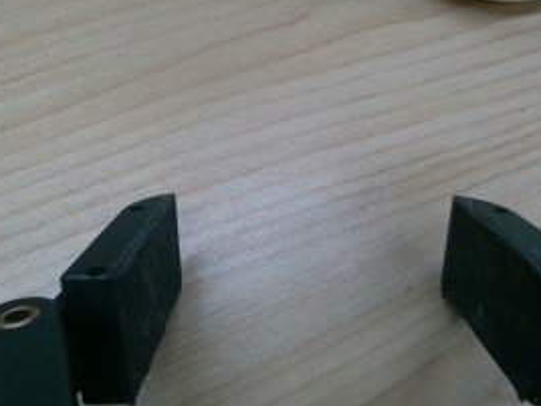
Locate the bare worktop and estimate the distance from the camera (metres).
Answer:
[247,89], 0.137 metres

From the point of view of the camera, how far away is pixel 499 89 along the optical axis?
0.138 metres

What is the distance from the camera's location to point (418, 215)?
0.115m

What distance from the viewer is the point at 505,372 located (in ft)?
0.230

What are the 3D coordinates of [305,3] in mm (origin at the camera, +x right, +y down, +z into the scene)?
(13, -73, 159)

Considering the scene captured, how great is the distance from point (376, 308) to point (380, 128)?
2.15 inches

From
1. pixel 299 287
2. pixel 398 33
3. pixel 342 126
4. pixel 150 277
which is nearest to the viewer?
pixel 150 277

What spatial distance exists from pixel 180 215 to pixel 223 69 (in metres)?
0.054

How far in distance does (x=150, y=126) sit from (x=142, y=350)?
0.076 metres

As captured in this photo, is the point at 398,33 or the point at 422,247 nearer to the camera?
the point at 422,247

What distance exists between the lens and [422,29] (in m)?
0.152

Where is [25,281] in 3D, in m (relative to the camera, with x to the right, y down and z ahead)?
(-0.059, 0.019, 0.105)

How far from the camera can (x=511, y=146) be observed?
0.127 meters

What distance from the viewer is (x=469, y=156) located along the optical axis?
0.125m

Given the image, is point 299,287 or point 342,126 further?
point 342,126

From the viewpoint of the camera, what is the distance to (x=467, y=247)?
0.081 metres

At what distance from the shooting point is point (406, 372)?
0.096 m

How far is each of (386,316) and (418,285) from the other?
1.1 centimetres
